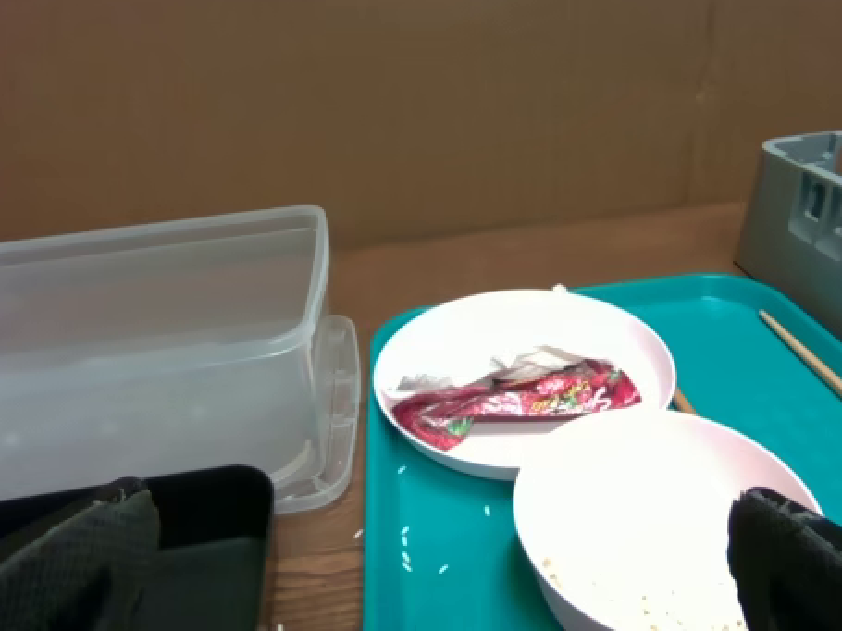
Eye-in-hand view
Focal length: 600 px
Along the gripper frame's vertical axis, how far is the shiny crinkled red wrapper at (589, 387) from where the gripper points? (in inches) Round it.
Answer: It's 5 in down.
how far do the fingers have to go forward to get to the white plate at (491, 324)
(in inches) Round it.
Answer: Close to 13 in.
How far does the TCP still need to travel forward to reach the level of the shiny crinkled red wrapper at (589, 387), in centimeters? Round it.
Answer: That'd be 22 cm.
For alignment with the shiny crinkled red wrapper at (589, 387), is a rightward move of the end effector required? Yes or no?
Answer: yes
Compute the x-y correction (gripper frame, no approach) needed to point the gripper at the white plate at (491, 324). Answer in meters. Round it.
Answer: Move the gripper 0.03 m to the right and 0.14 m down.
